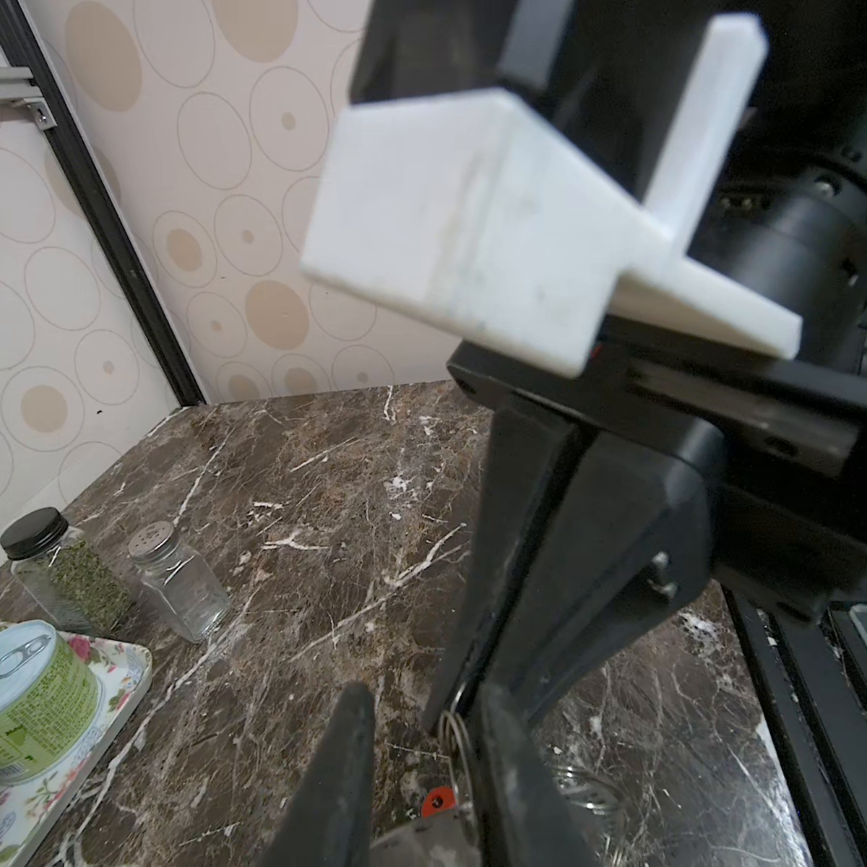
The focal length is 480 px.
**Question:** Of the green can and the dark-lidded jar at (60, 570), which is a longer way from the camera?
**Answer:** The dark-lidded jar.

**Question:** longest dimension the dark-lidded jar at (60, 570)
**Answer:** 4.4 in.

